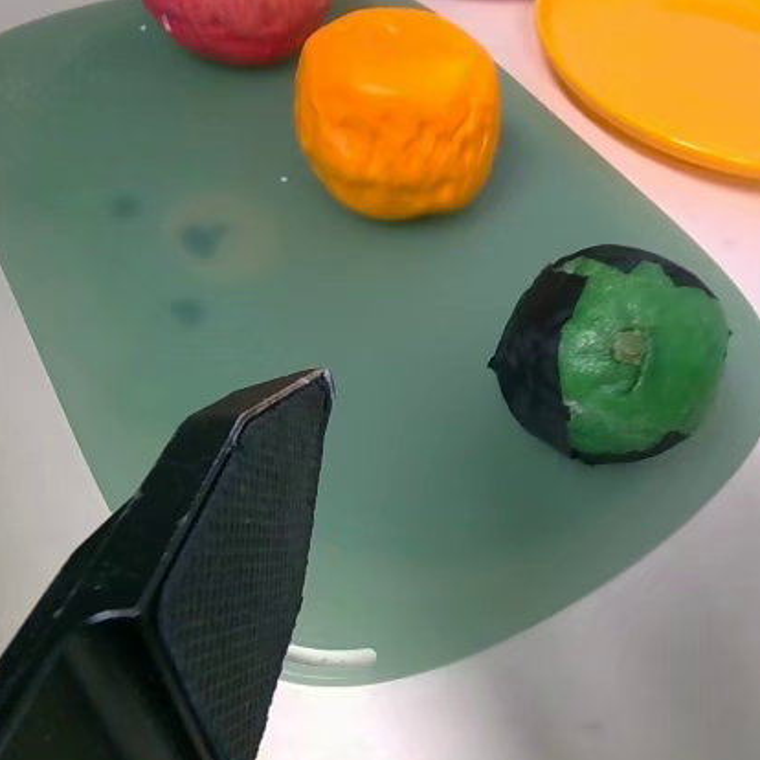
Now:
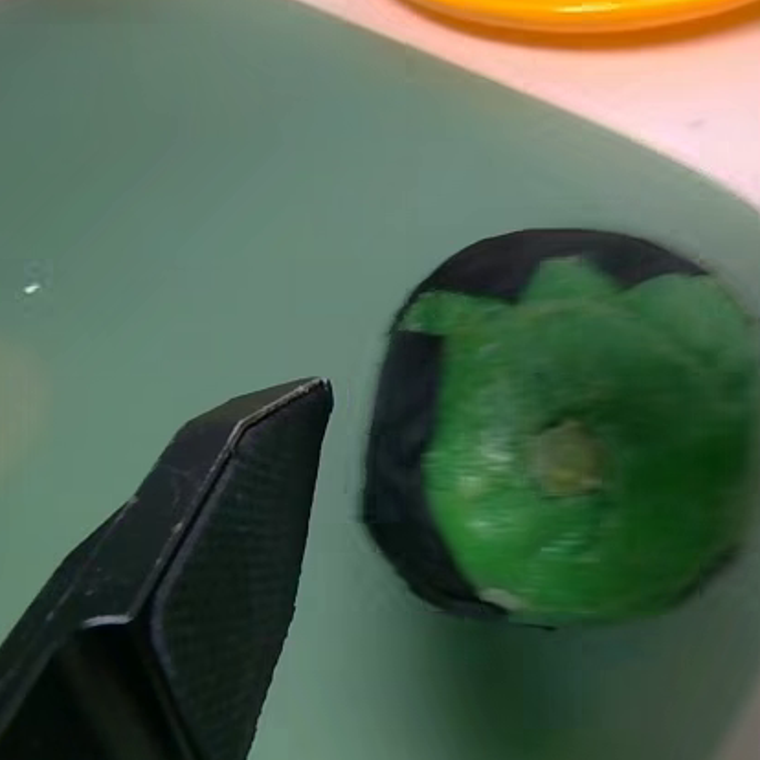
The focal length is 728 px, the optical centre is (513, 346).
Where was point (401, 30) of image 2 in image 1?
[560, 109]
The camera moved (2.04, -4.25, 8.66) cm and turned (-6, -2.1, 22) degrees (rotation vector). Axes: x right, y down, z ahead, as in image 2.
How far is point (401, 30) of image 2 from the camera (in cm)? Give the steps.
Match in image 1: (560, 109)
Lens distortion: small
Without the rotation = (560, 109) rotated by (6, 2.1, -22) degrees = (478, 17)
Disparity in x = 478 - 401 = 77 px
Pixels from centre = 478 - 513 = -35 px
Depth = (focal length · move right - pixels from centre · move ahead) / disparity = (728 · 2.04 - (-35) · 8.66) / 77 = (1485.12 - (-303.1)) / 77 = 1788.22 / 77 = 23.2 cm
